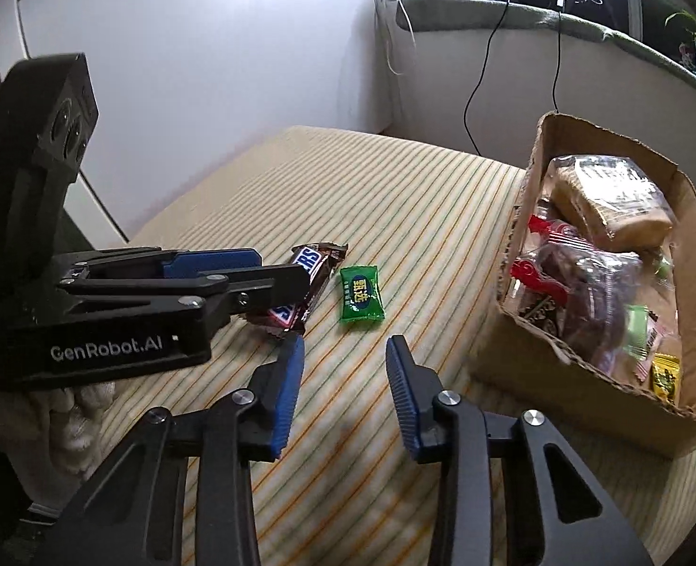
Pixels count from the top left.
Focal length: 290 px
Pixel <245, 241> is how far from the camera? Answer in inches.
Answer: About 9.1in.
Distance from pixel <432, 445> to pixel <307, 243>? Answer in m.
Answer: Around 0.177m.
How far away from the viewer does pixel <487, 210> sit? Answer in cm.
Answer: 20.9cm from the camera.
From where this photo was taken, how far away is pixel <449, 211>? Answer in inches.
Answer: Its depth is about 8.5in.
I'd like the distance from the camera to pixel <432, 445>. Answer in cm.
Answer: It's about 6.6cm away.
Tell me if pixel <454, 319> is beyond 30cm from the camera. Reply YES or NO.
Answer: NO
